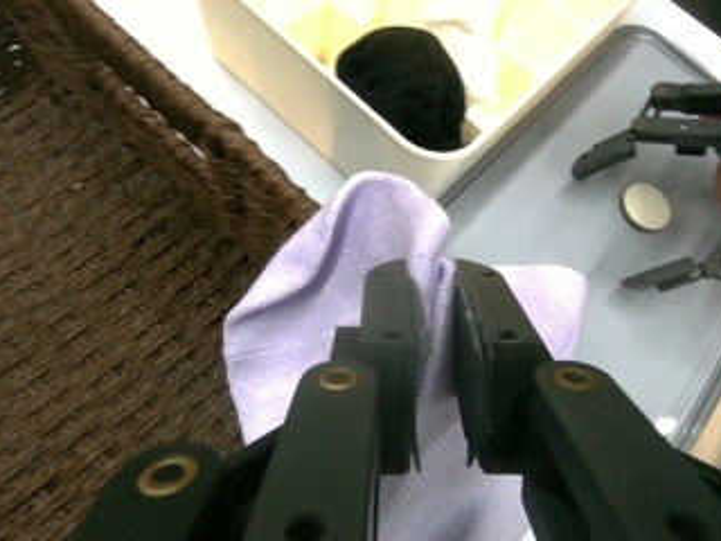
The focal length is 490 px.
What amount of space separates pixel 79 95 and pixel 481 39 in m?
0.217

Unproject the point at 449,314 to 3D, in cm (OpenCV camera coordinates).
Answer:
(1.8, 0.9, 9.8)

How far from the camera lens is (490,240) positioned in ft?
0.977

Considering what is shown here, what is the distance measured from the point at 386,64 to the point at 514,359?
208mm

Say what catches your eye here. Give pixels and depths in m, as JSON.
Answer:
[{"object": "lilac cloth", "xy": [357, 258], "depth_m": 0.113}, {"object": "small pale disc", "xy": [647, 204], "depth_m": 0.322}]

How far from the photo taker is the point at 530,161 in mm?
324

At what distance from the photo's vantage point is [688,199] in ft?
1.097

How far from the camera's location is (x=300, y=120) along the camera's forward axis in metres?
0.289

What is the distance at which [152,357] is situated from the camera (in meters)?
0.244

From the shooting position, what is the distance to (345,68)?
23.7 centimetres

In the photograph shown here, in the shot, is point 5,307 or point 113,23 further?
point 5,307

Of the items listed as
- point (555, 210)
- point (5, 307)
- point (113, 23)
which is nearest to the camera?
point (113, 23)

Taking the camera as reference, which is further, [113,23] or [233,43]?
[233,43]

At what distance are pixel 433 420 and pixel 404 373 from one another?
24mm

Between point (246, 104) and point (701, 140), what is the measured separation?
0.908ft

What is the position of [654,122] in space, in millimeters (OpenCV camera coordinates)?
(178, -89, 286)

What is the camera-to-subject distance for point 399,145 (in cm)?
22.5

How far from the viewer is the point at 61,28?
0.197 metres
